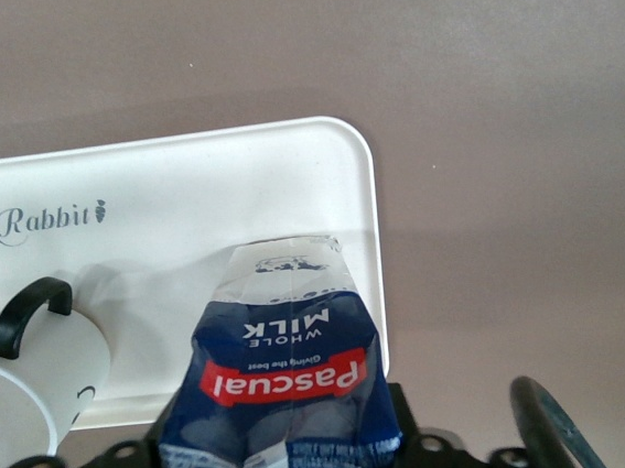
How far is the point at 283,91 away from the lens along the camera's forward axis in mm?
283

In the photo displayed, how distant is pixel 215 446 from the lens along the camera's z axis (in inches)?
4.19

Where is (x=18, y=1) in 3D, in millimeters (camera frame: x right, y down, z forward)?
(-183, -145, 270)

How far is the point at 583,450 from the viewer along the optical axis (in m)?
0.267

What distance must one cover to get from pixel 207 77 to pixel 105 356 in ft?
0.724

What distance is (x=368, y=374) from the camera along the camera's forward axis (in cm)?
12.9

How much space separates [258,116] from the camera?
287 millimetres

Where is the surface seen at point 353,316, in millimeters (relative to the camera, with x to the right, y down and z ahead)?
(16, 32, 165)

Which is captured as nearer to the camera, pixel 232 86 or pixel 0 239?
pixel 232 86

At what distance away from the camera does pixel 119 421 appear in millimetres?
351

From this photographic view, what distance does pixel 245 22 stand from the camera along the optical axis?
0.271 metres

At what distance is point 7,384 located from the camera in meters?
0.248

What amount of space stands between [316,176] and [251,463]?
21.5 centimetres

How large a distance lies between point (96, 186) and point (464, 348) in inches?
11.92

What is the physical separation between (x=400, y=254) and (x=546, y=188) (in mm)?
112

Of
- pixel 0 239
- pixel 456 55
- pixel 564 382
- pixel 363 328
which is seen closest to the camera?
pixel 363 328

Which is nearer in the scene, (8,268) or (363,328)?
(363,328)
